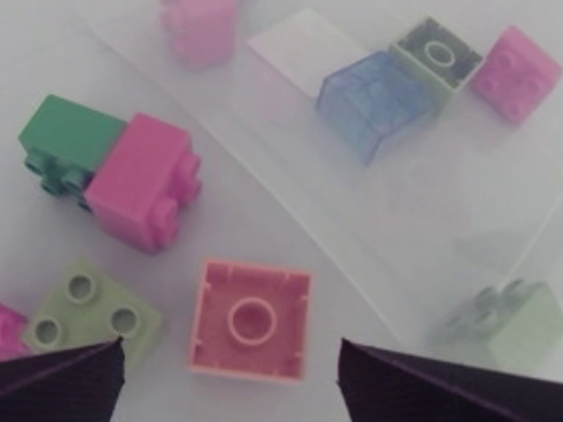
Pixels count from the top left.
camera range to the single-stud square brick at x=252, y=320	12.6 cm.
depth of the point at x=286, y=314	12.6 cm.
nearer of the dark green brick at x=71, y=133 and the point at x=503, y=161	The dark green brick at x=71, y=133.
closer to viewer the pale green two-stud brick at x=95, y=314 vs the point at x=246, y=81	The pale green two-stud brick at x=95, y=314.
the pink brick at x=147, y=181 camera depth	12.5 cm.
